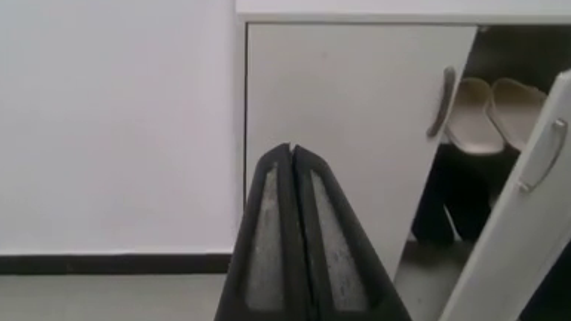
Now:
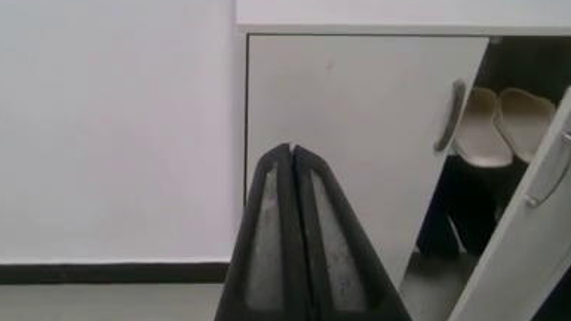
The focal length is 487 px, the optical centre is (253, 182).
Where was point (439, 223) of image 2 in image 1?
[434, 211]
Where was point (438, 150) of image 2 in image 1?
[430, 136]
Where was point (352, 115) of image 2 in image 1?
[348, 102]
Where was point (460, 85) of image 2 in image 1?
[450, 72]
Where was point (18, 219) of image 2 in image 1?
[25, 210]
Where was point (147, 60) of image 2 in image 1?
[151, 53]
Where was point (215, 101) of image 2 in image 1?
[217, 94]
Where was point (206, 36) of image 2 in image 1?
[208, 29]
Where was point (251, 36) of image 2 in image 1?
[250, 25]
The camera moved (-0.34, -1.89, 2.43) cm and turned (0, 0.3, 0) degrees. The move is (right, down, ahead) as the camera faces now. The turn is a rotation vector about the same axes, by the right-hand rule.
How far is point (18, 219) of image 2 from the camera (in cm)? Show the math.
Match in image 1: (25, 210)
Lens distortion: small
With the camera's turn undone = (25, 210) rotated by (0, -0.3, 0) degrees = (22, 210)
Shift in y = 210 − 219 = -9 px, too small to triangulate
Depth ≈ 111.6 cm
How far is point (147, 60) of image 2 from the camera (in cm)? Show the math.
Match in image 1: (151, 53)
Lens distortion: small
With the camera's turn undone = (151, 53) rotated by (0, -0.3, 0) degrees = (148, 53)
Shift in y = 53 − 60 = -7 px, too small to triangulate
Depth ≈ 86.1 cm
